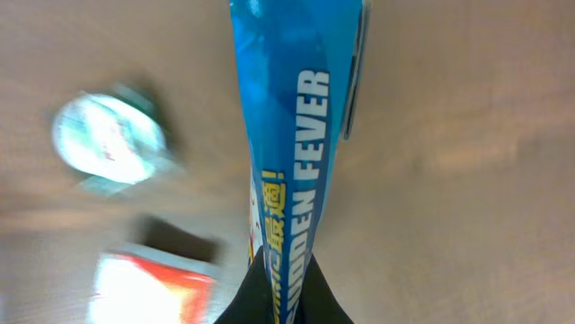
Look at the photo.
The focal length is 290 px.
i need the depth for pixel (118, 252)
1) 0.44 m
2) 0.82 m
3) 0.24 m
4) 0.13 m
3) 0.24 m
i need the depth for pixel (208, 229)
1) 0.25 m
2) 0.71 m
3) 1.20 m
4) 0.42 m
1) 0.25 m
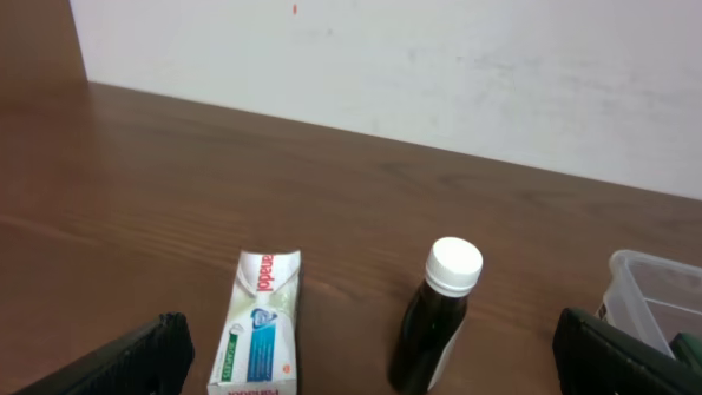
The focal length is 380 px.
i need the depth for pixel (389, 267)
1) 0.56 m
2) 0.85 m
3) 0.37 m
3) 0.37 m
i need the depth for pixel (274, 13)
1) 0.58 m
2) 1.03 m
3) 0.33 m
1) 0.58 m
